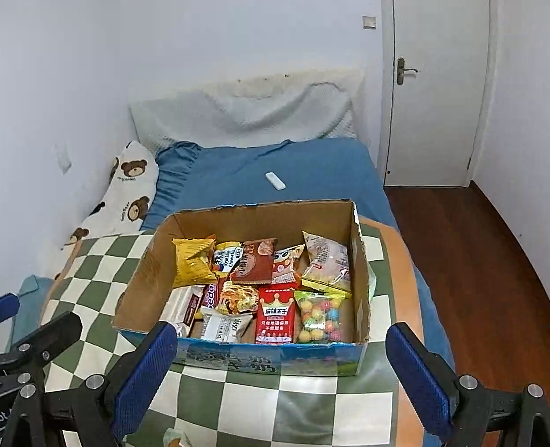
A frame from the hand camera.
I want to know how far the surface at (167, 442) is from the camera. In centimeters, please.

28.3cm or so.

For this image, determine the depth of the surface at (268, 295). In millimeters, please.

408mm.

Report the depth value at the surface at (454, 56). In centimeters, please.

I'd say 127.7cm.

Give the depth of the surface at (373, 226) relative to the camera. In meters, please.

About 0.544m from the camera.

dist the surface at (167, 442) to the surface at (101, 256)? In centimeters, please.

My estimate is 47.5cm.

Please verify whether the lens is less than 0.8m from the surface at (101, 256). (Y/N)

Y

